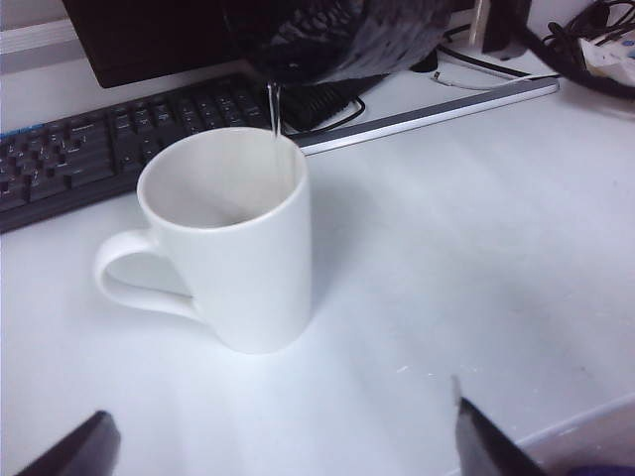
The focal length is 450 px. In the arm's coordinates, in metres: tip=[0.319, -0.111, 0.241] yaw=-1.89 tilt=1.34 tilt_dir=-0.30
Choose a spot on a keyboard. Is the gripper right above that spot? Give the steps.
Keyboard: pixel (110, 138)
Going straight down, the gripper lands: below the image
Gap right in the image ~ -0.208 m
Gap up in the image ~ 0.339 m
Image right, in the arm's axes = (cos(yaw), sin(yaw)) = (cos(-1.89), sin(-1.89)) = (-0.314, -0.949)
Image up, in the arm's axes = (-sin(yaw), cos(yaw)) = (0.949, -0.314)
Move = gap right * image right + gap up * image up = -0.208 * (-0.314, -0.949) + 0.339 * (0.949, -0.314) = (0.387, 0.091) m
Target = tip + move = (0.319, -0.111) + (0.387, 0.091) = (0.706, -0.020) m
Length of the move = sqrt(0.387**2 + 0.091**2) = 0.398 m
Lined up (within 0.02 m)? 0.398 >= 0.02, so no
